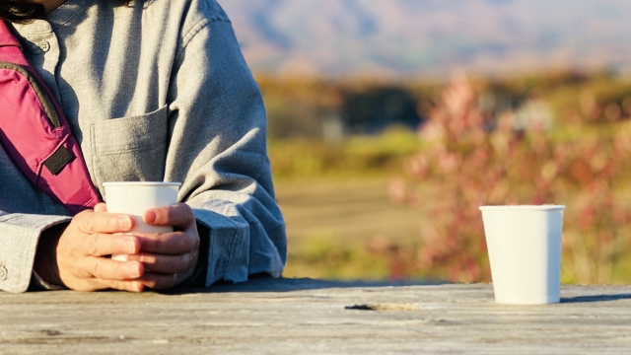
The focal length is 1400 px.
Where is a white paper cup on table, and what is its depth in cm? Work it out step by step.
Position in the image: (525, 252)
Endpoints: (519, 205), (530, 304)
Apparent span = sqrt((530 - 519)**2 + (304 - 205)**2) = 100 px
Actual span ~ 9.0 cm
Depth = focal length * actual span / apparent span = 1400 * 9.0 / 100 = 126.0 cm
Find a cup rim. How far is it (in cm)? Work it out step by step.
Position in the image: (524, 207)
Endpoints: (479, 207), (564, 207)
Apparent span = 564 - 479 = 85 px
Actual span ~ 7.6 cm
Depth = focal length * actual span / apparent span = 1400 * 7.6 / 85 = 125.2 cm
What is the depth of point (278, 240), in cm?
156.6
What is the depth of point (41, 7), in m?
1.559
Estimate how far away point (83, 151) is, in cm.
152.2
